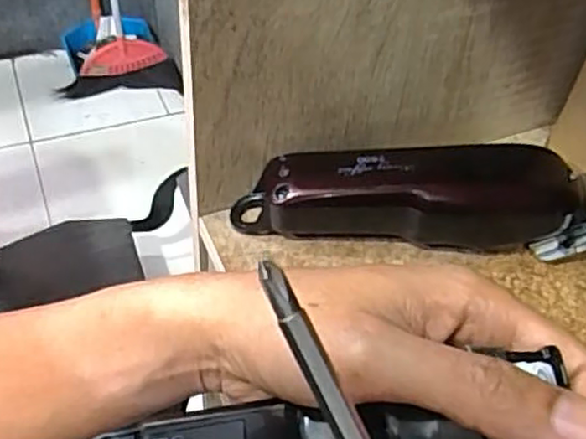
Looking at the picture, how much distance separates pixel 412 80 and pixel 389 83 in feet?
0.044

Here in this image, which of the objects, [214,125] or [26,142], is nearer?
[214,125]

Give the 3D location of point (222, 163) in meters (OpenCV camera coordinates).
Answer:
(-0.034, -0.027, 0.325)

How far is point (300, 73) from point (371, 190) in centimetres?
6.3

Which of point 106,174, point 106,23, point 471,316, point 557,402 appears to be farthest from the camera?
point 106,23

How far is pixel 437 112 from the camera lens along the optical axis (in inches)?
14.42

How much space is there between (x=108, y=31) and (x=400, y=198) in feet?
6.098

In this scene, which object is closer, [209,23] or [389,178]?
[209,23]

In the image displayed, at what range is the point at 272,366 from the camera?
21.8 cm

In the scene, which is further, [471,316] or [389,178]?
[389,178]

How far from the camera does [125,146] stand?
1.725m

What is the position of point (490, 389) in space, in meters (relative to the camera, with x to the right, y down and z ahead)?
(0.055, 0.047, 0.188)

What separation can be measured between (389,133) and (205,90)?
0.116 meters

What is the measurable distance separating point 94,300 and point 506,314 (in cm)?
16.0

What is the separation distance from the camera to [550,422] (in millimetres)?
184

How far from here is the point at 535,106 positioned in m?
0.399

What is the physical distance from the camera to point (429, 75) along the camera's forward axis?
34.4 centimetres

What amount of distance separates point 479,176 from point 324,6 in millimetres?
108

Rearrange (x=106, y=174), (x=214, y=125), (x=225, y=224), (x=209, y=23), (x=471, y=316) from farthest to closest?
(x=106, y=174) > (x=225, y=224) > (x=214, y=125) > (x=209, y=23) > (x=471, y=316)

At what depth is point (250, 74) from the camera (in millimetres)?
294

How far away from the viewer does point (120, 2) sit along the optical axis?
201.6cm

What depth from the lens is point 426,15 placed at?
0.313 m

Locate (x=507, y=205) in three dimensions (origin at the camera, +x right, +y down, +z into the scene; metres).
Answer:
(0.100, -0.006, 0.315)
